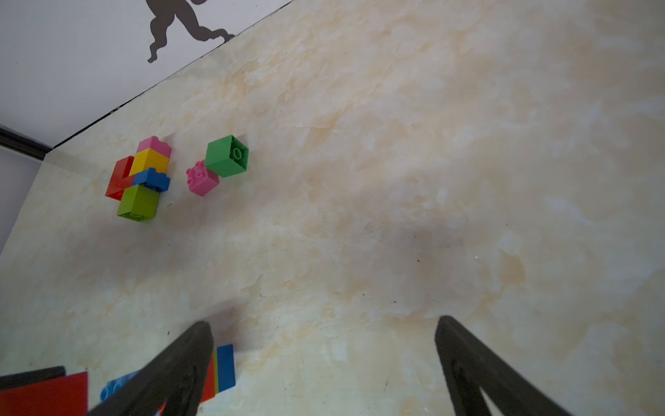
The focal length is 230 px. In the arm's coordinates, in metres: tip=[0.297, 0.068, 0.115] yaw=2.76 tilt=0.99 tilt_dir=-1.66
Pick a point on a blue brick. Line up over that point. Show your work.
Blue brick: at (156, 181)
Where the gripper would land: (378, 329)
Gap right in the image ≈ -0.297 m
Gap up in the image ≈ 0.174 m
Image right, in the arm's axes = (cos(yaw), sin(yaw)) = (cos(2.76), sin(2.76)) = (-0.928, 0.372)
Image up, in the arm's axes = (-sin(yaw), cos(yaw)) = (-0.372, -0.928)
Move = gap right * image right + gap up * image up = -0.297 * (-0.928, 0.372) + 0.174 * (-0.372, -0.928) = (0.211, -0.272) m
Goal = tip + move = (0.297, 0.068) + (0.211, -0.272) = (0.508, -0.204) m
Distance to move = sqrt(0.211^2 + (-0.272)^2) = 0.344 m
Lined up before the move (within 0.02 m)? 0.344 >= 0.02, so no
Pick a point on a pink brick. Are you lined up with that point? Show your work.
Pink brick: at (202, 178)
Where the gripper would land: (378, 329)
Gap right in the image ≈ -0.202 m
Gap up in the image ≈ 0.156 m
Image right, in the arm's axes = (cos(yaw), sin(yaw)) = (cos(2.76), sin(2.76)) = (-0.928, 0.372)
Image up, in the arm's axes = (-sin(yaw), cos(yaw)) = (-0.372, -0.928)
Move = gap right * image right + gap up * image up = -0.202 * (-0.928, 0.372) + 0.156 * (-0.372, -0.928) = (0.129, -0.220) m
Goal = tip + move = (0.297, 0.068) + (0.129, -0.220) = (0.426, -0.152) m
Distance to move = sqrt(0.129^2 + (-0.220)^2) = 0.255 m
Lined up (within 0.02 m)? 0.255 >= 0.02, so no
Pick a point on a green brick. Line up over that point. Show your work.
Green brick: at (227, 155)
Where the gripper would land: (378, 329)
Gap right in the image ≈ -0.152 m
Gap up in the image ≈ 0.167 m
Image right, in the arm's axes = (cos(yaw), sin(yaw)) = (cos(2.76), sin(2.76)) = (-0.928, 0.372)
Image up, in the arm's axes = (-sin(yaw), cos(yaw)) = (-0.372, -0.928)
Move = gap right * image right + gap up * image up = -0.152 * (-0.928, 0.372) + 0.167 * (-0.372, -0.928) = (0.079, -0.212) m
Goal = tip + move = (0.297, 0.068) + (0.079, -0.212) = (0.376, -0.144) m
Distance to move = sqrt(0.079^2 + (-0.212)^2) = 0.226 m
Lined up before the move (within 0.02 m)? 0.226 >= 0.02, so no
